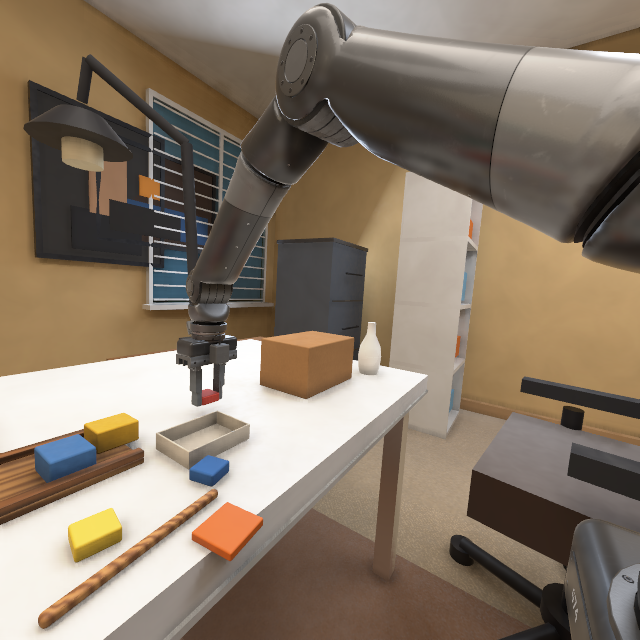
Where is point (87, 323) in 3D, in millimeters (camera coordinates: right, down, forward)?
(-1757, 26, 2307)

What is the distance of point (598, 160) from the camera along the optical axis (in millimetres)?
152

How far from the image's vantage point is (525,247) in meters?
2.450

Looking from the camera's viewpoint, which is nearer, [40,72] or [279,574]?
[279,574]

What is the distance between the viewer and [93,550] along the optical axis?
30.1cm

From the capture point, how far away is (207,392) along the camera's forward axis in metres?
0.630

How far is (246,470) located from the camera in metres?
0.454

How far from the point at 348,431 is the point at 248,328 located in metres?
3.228

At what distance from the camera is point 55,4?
1969 mm

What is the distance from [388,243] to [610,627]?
308.9 cm

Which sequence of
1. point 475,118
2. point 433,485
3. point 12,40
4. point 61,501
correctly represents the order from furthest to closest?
point 12,40
point 433,485
point 61,501
point 475,118

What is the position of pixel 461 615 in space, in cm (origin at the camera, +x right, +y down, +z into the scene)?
(44.5, 92.9, 96.0)

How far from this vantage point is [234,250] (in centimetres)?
49.4

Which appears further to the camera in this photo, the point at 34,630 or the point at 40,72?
the point at 40,72

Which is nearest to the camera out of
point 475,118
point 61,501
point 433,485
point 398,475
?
point 475,118

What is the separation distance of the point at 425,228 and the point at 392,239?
941 mm

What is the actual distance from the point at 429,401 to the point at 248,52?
3075mm

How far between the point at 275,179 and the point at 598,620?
1.592ft

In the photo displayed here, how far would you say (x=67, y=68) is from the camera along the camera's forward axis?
2052 mm

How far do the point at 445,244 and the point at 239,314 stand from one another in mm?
2364

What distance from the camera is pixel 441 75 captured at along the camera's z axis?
8.18 inches

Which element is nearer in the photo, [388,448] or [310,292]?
[388,448]

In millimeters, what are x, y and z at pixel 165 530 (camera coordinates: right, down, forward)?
(-165, 225, 326)
